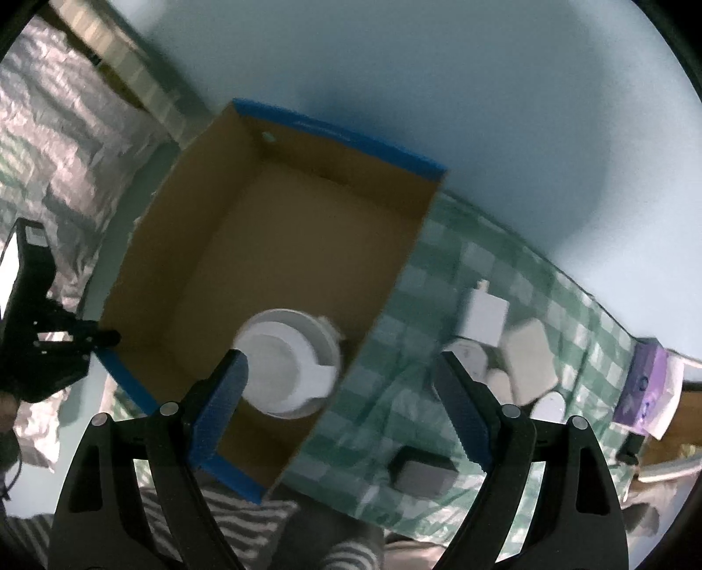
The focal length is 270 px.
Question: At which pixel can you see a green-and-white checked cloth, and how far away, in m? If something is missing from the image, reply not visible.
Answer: (518, 280), 0.273 metres

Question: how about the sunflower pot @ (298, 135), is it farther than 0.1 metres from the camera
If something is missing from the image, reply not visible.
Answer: not visible

